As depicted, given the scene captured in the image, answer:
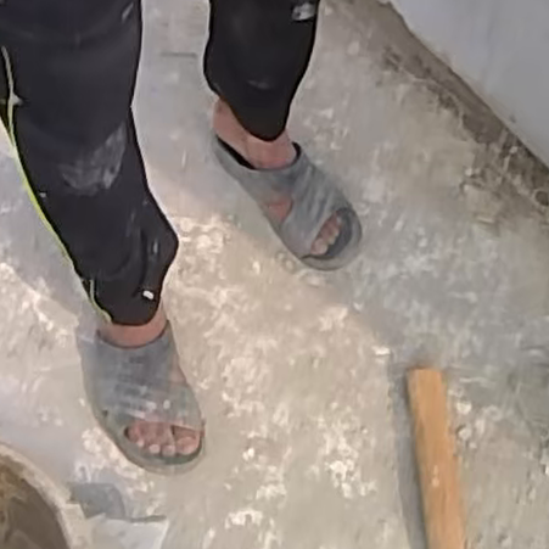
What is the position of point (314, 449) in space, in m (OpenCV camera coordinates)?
(0.049, 0.217, 1.058)

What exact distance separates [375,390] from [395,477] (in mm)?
115

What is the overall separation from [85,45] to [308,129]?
70.5 centimetres

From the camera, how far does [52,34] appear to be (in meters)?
0.604

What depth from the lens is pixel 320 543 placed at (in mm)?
1008

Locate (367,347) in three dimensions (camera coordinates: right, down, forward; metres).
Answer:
(0.119, 0.096, 1.127)

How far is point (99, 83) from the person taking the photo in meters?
0.653

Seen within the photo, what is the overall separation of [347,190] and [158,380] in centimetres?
42.3

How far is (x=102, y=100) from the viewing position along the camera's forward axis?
667 millimetres

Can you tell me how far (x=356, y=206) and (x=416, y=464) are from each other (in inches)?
15.03

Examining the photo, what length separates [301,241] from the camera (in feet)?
3.789

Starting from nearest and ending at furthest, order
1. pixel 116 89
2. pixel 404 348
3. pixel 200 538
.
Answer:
pixel 116 89 → pixel 200 538 → pixel 404 348

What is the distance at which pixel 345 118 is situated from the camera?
131.6cm

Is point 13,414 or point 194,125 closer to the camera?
point 13,414

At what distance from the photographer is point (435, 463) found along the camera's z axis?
1.019 metres

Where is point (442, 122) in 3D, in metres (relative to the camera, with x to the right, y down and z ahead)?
(0.248, -0.223, 1.320)

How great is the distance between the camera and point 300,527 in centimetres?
101.3

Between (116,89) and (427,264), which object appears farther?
(427,264)

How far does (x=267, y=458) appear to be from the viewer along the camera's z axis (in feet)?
3.427

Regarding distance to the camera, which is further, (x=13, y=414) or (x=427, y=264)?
(x=427, y=264)

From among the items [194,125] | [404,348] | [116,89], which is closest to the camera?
[116,89]

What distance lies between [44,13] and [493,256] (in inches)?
31.04

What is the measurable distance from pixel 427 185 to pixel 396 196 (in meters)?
0.051
